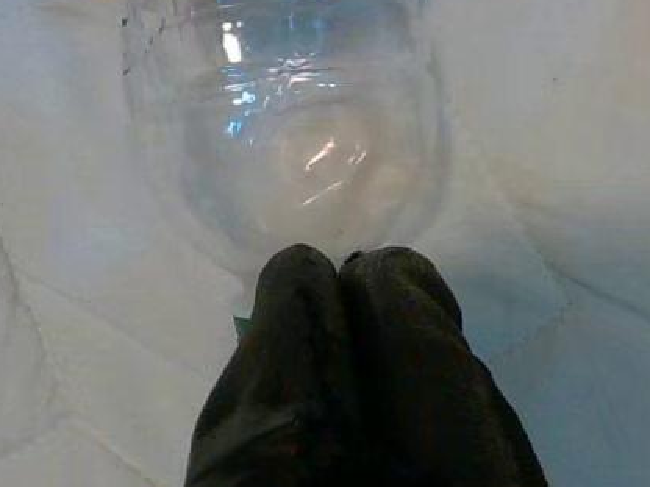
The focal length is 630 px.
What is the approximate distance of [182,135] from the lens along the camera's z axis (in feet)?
0.395

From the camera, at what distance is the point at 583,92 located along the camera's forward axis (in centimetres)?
12.6

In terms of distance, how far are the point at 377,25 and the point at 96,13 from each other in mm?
58

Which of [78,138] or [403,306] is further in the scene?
[78,138]

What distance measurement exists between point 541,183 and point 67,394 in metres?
0.098

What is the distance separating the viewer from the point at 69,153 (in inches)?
4.98

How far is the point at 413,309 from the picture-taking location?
0.250 feet

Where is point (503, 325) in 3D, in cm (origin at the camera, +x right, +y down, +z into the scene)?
(3.3, 1.5, 12.2)

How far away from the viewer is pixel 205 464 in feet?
0.212

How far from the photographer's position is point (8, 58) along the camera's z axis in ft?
0.413

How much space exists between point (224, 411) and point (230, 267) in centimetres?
5.8

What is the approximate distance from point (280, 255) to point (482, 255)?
4.3 centimetres

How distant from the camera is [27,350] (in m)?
0.120

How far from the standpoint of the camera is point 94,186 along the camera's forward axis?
0.127 m

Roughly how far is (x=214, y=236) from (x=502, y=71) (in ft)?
0.214

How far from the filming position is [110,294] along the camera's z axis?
124mm

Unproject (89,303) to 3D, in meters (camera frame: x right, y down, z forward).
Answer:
(-0.046, 0.012, 0.123)

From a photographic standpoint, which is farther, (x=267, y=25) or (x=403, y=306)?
(x=267, y=25)

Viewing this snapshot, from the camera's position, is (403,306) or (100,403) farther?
(100,403)

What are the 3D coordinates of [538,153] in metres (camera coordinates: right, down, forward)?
(0.041, -0.017, 0.124)
